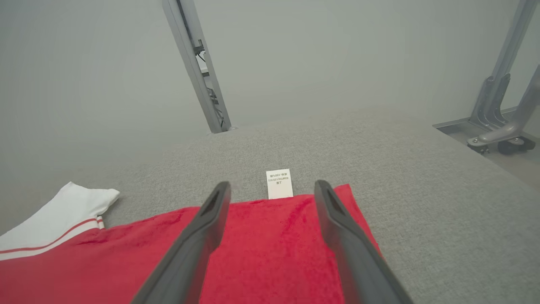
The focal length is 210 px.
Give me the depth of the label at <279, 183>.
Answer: 8.1in
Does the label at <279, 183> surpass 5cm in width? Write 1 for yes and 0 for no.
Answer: 0
